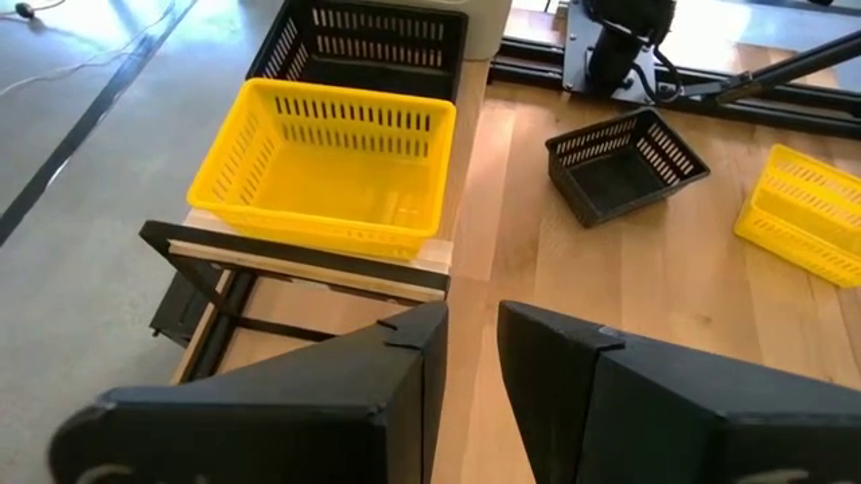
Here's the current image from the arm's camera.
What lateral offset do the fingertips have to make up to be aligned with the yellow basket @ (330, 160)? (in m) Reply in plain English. The left/right displacement of the yellow basket @ (330, 160) relative to the tool tip is 0.096 meters to the left.
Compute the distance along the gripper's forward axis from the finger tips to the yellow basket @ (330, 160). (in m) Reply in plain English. Ignoring sideways offset, the yellow basket @ (330, 160) is ahead of the fingertips along the gripper's pointing direction by 0.262 meters.
